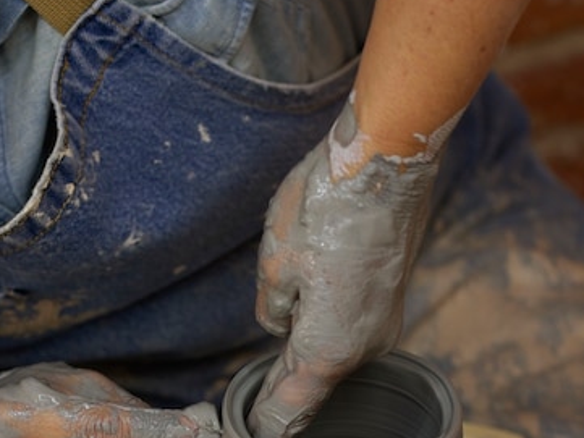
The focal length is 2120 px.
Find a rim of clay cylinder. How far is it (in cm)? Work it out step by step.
Location: (358, 379)
Opposite edges: (225, 427), (461, 412)
Size in pixels = sqrt((461 - 225)^2 + (427 - 412)^2) = 236 px
Actual size: about 11.1 cm
Distance from the camera = focal length * actual size / size in pixels = 2120 * 11.1 / 236 = 99.7 cm
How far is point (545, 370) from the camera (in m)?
1.34
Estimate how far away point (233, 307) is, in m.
1.27
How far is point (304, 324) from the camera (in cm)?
98.0
